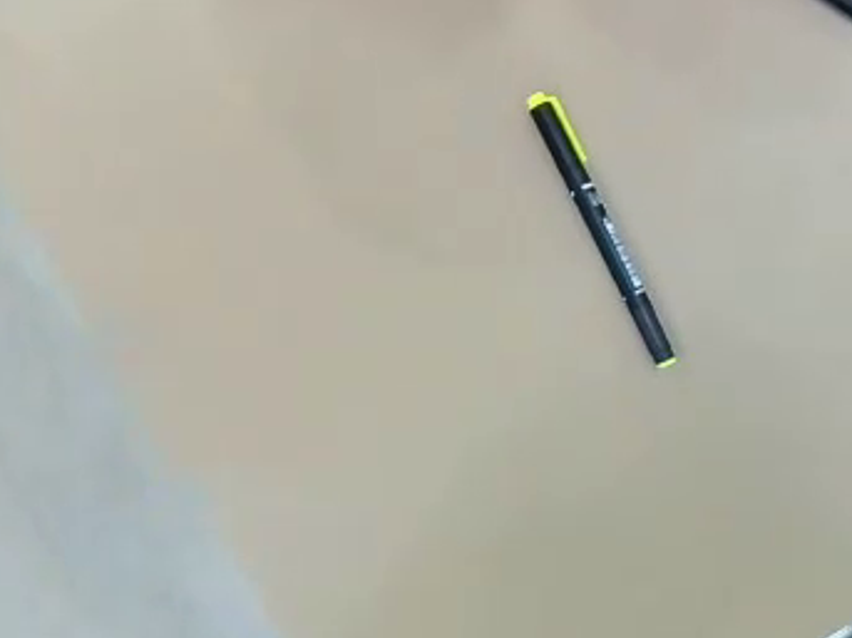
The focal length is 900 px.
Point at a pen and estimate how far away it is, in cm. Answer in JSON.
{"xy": [550, 115], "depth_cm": 38.1}
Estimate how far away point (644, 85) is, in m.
0.38
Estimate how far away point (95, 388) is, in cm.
144.4
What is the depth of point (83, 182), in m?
0.44
